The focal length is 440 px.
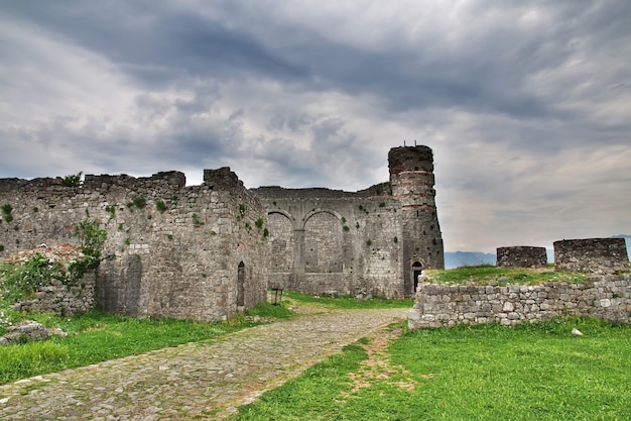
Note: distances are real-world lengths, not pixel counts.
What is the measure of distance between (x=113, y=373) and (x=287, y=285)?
23.8 meters

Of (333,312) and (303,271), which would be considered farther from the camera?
(303,271)

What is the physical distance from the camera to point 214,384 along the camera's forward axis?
7574 mm

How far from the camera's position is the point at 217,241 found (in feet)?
48.4

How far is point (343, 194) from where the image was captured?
35.9 metres

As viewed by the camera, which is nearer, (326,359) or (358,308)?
(326,359)

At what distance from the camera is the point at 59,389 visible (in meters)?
6.97

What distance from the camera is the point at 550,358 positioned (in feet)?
27.0

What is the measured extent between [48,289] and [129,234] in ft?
10.3

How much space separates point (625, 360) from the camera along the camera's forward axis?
7922mm

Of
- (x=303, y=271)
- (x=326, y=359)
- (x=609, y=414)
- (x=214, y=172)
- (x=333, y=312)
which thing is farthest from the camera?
(x=303, y=271)

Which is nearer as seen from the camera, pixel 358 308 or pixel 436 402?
pixel 436 402

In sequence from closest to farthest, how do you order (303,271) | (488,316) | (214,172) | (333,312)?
(488,316), (214,172), (333,312), (303,271)

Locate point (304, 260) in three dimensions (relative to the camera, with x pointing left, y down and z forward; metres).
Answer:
(0.77, 3.69, 32.09)

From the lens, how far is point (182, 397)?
6785 millimetres

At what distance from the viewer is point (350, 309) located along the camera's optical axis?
24625 mm

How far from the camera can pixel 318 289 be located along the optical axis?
31.4m

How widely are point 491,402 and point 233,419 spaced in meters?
3.44

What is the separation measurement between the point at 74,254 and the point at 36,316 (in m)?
3.22

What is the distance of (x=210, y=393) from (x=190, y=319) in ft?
25.3

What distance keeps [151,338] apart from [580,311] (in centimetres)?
1140

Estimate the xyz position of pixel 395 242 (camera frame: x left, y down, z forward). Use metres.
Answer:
(-5.76, 2.32, 31.52)

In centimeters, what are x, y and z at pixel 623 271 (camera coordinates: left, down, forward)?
(-857, 168, 1221)
